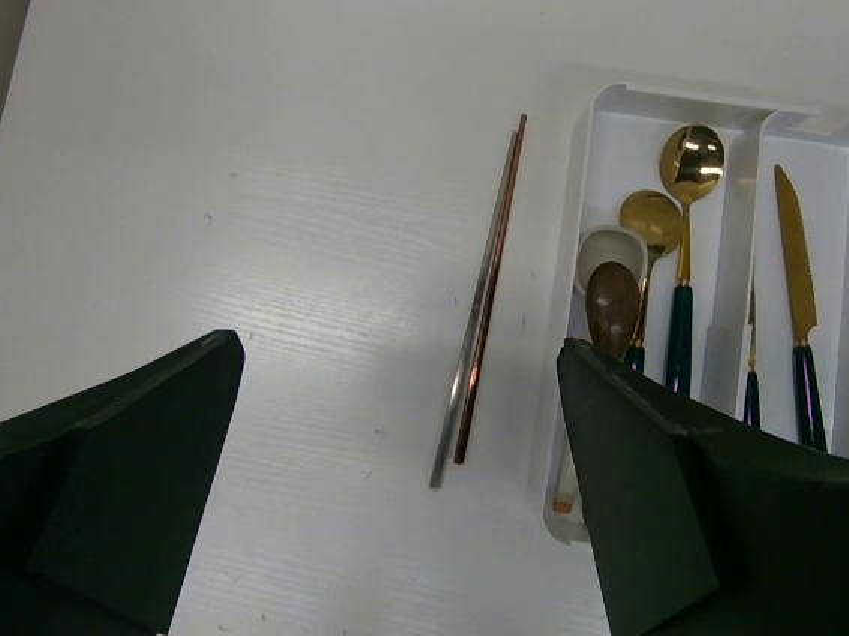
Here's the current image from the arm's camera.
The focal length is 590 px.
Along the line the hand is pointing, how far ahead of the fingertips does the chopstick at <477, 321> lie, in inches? About 5.4 inches
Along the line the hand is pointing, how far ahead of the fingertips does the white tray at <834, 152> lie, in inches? About 8.9 inches
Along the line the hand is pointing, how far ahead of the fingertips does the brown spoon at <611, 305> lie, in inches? About 4.9 inches
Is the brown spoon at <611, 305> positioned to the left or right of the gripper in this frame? Right
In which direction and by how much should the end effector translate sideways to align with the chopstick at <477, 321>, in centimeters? 4.2 centimeters right
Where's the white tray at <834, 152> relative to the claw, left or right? Right
